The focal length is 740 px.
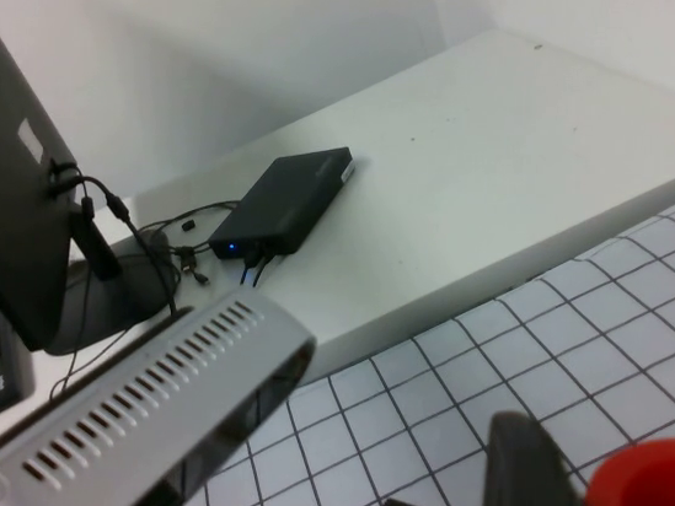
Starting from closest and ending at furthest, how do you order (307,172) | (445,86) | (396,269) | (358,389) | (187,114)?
1. (358,389)
2. (396,269)
3. (307,172)
4. (445,86)
5. (187,114)

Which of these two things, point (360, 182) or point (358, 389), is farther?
point (360, 182)

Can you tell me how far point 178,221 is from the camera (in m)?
0.884

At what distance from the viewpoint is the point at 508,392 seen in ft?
1.701

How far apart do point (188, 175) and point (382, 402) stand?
578 mm

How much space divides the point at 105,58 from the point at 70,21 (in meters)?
0.063

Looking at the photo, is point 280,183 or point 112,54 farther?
point 112,54

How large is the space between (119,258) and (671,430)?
580 millimetres

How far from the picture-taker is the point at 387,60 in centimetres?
114.6

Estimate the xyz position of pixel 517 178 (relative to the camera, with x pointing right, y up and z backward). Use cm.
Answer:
(17.4, 7.2, -72.9)

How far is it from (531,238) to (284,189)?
262mm

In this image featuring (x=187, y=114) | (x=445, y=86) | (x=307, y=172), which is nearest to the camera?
(x=307, y=172)

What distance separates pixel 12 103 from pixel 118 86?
380 mm

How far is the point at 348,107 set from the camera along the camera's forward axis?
40.52 inches

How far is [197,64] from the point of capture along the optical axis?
3.484ft

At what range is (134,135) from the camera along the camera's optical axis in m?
1.089

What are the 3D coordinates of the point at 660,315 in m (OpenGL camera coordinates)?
(0.229, -0.044, -0.536)

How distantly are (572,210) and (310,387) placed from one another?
11.05 inches

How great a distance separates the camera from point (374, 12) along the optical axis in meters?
1.102

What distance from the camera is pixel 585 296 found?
57.8 cm

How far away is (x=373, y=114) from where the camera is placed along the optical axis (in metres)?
0.976

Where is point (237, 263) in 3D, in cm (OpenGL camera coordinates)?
(-10.0, -1.0, -73.8)

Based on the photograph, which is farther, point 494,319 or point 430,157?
point 430,157
